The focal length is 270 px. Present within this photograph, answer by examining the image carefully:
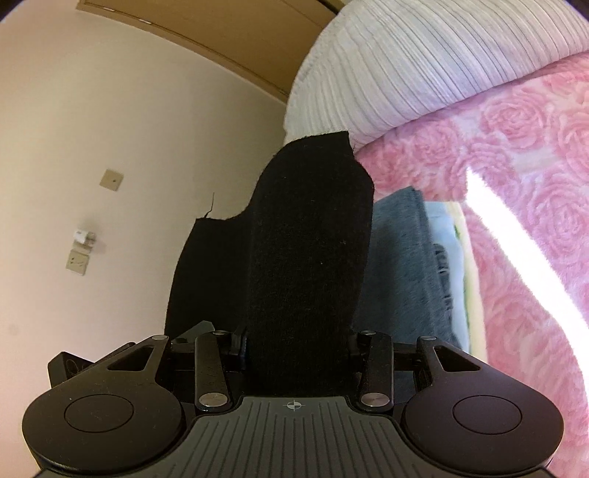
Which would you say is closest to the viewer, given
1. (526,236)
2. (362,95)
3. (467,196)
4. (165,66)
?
(526,236)

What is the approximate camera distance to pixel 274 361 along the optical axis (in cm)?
8.6

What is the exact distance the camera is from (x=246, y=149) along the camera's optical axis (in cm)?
161.2

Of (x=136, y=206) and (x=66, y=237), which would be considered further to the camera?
(x=136, y=206)

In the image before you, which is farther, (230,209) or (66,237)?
(230,209)

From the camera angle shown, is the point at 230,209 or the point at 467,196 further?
the point at 230,209

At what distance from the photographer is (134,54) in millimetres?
1150

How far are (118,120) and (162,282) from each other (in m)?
0.858

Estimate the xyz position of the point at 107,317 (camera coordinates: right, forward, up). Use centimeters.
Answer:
(-72.9, 87.9, -24.8)

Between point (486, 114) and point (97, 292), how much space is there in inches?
49.91

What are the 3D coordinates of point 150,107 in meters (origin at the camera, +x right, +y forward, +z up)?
(-0.774, 1.191, 0.802)

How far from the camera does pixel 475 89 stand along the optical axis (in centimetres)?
28.5

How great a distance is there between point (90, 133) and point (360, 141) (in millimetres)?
1242

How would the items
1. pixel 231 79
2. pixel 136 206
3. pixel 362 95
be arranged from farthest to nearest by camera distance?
pixel 231 79 > pixel 136 206 > pixel 362 95

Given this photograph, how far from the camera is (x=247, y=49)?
1405 millimetres

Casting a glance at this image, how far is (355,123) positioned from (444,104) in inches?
6.12

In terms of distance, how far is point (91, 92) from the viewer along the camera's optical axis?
3.118ft

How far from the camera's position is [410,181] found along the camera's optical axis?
40.1 cm

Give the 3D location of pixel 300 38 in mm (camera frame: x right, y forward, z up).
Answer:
(46, 1299, 1320)

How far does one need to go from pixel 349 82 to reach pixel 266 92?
1.712m

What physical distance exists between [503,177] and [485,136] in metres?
0.081

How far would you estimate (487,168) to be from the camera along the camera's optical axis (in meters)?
0.305

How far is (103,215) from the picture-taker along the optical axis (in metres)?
0.949
